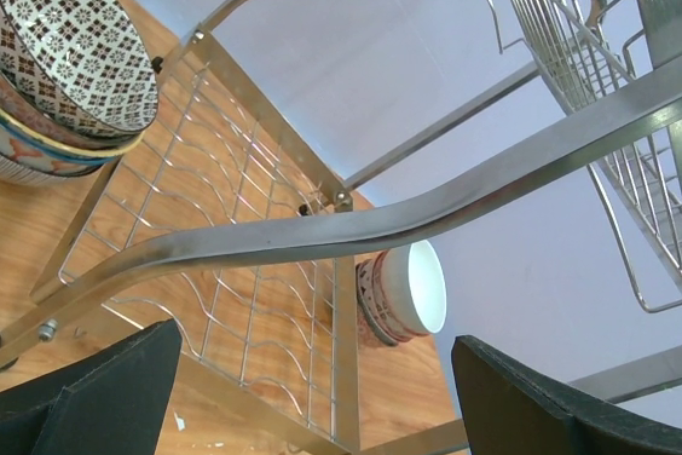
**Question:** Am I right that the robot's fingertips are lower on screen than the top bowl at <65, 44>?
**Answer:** Yes

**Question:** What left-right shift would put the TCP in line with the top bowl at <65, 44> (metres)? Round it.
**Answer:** Left: 0.17m

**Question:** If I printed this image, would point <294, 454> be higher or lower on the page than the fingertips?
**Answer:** Lower

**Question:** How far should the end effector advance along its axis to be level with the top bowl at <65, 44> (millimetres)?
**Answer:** 229mm

